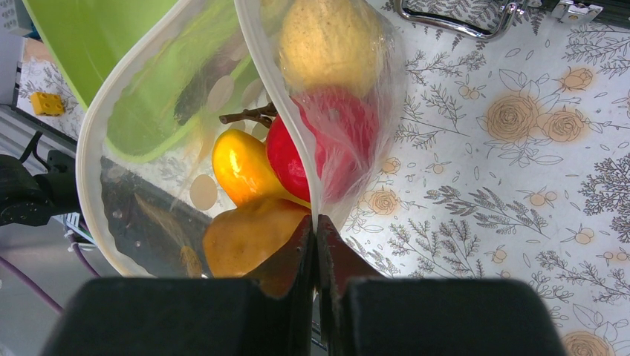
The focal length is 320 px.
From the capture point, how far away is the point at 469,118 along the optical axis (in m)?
0.301

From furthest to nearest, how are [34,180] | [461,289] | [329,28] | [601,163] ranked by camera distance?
[34,180], [601,163], [329,28], [461,289]

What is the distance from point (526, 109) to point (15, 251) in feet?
2.802

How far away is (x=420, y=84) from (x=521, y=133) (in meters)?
0.102

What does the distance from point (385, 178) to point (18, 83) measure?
66.2 cm

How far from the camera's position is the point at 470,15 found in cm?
29.2

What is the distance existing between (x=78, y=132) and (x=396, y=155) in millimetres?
502

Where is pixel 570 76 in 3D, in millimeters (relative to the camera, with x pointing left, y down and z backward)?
(-214, -89, -269)

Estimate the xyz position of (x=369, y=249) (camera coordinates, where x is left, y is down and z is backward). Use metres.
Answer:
(-0.056, 0.074, -0.349)

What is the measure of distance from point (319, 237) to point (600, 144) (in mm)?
284

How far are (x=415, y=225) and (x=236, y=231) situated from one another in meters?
0.195

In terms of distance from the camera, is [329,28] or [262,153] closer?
[329,28]

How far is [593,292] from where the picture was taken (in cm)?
27.7

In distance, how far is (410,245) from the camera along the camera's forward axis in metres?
0.332

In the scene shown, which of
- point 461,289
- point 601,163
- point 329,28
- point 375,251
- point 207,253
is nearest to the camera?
point 461,289

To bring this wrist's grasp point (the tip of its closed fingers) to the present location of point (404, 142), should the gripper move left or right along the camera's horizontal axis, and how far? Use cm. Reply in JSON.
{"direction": "right", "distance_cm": 8.8}

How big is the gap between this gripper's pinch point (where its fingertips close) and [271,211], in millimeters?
64

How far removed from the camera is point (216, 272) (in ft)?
0.694

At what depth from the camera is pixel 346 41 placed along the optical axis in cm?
19.1

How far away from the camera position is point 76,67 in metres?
0.401

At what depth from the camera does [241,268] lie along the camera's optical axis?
199mm

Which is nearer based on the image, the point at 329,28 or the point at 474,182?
the point at 329,28

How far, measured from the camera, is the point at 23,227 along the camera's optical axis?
0.590m

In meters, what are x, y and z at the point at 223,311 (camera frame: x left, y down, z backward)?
(0.009, 0.013, -0.032)

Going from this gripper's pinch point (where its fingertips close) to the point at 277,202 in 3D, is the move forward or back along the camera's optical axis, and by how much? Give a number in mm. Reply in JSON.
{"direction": "forward", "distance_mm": 65}

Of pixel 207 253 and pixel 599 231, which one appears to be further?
pixel 599 231

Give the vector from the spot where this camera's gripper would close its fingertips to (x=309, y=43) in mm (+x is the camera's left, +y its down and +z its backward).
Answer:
(4, -99, -36)
